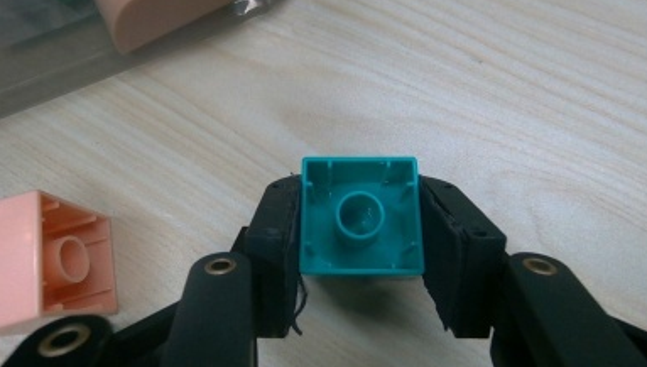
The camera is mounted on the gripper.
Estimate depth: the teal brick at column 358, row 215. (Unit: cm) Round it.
9
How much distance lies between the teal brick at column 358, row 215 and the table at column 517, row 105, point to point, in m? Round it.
0.08
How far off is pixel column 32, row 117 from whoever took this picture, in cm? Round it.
14
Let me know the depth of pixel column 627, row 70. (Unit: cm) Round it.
13
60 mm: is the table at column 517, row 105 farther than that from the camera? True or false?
True.
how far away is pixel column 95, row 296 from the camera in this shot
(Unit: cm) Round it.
11
